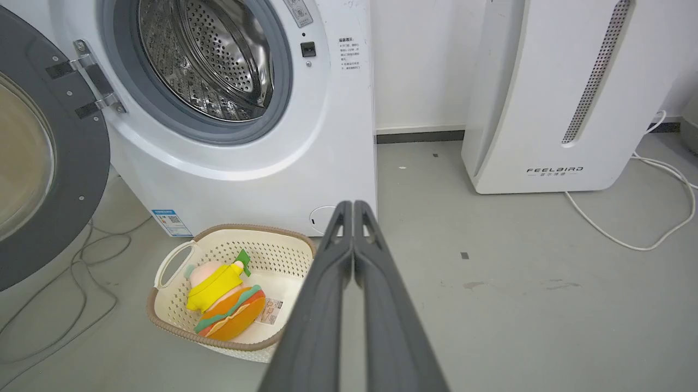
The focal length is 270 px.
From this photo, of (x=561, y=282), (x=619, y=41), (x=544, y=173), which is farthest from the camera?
(x=544, y=173)

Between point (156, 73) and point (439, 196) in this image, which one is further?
point (439, 196)

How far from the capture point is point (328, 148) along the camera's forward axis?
53.1cm

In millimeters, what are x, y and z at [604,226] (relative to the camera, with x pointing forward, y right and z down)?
(667, 667, 89)

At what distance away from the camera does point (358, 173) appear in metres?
0.57

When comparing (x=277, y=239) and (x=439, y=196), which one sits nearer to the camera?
(x=277, y=239)

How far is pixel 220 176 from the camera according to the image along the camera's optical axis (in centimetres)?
61.2

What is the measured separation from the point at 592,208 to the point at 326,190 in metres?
0.73

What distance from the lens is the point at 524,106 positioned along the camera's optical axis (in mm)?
594

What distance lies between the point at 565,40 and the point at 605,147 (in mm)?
320

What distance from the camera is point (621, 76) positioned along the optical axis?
0.52m

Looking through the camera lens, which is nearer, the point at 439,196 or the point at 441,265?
the point at 441,265

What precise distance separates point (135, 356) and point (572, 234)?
1.07 metres

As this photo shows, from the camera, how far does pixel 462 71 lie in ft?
2.88

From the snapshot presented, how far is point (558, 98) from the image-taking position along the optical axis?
1.872 ft

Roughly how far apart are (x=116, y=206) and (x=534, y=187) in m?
1.44

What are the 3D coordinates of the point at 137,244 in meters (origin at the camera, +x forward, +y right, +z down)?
(0.821, -0.657, 0.165)

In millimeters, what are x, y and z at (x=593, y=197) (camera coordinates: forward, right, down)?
(741, 704, 17)

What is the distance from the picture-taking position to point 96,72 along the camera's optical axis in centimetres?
48.1

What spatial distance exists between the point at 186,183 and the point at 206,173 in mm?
63

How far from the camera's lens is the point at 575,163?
683mm

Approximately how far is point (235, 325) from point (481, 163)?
744 mm

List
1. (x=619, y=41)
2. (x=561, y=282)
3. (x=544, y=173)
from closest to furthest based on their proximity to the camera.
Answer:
(x=619, y=41)
(x=561, y=282)
(x=544, y=173)
